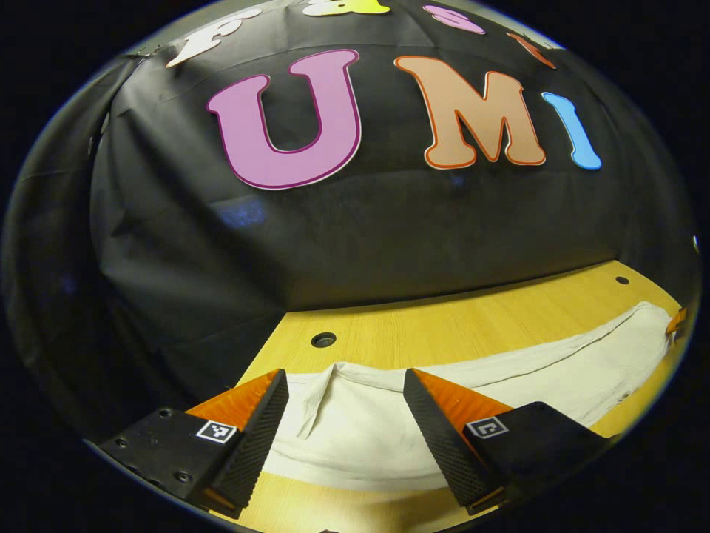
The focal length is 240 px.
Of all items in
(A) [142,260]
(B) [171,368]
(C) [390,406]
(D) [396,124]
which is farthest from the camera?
(B) [171,368]

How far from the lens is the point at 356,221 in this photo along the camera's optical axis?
0.44 m

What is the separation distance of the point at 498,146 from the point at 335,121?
12.58 inches

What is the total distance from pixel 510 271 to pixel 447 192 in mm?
274

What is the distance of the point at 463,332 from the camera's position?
0.39 metres

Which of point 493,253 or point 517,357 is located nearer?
point 517,357

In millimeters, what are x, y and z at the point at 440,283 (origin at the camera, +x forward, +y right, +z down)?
(504, 191, 43)

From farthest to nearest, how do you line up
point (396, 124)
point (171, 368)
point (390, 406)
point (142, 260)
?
point (171, 368)
point (142, 260)
point (396, 124)
point (390, 406)

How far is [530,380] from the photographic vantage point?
21.0 centimetres

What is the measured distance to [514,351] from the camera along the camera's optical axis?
0.936ft

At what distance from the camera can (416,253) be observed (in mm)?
469

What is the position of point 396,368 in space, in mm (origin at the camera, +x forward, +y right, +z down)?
(339, 68, 182)

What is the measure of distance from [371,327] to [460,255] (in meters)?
0.25

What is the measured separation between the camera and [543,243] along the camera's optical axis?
0.44 m

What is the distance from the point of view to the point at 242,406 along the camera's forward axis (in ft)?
0.28

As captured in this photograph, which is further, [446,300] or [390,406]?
[446,300]

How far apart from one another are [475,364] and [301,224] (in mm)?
409

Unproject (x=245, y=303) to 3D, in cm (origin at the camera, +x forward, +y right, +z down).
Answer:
(52.0, -26.4, 10.2)

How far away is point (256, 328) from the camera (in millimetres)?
547

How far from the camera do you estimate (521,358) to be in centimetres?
26.1

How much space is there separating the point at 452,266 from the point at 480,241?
87 millimetres

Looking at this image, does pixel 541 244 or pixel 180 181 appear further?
pixel 541 244

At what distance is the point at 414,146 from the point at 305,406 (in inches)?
19.78
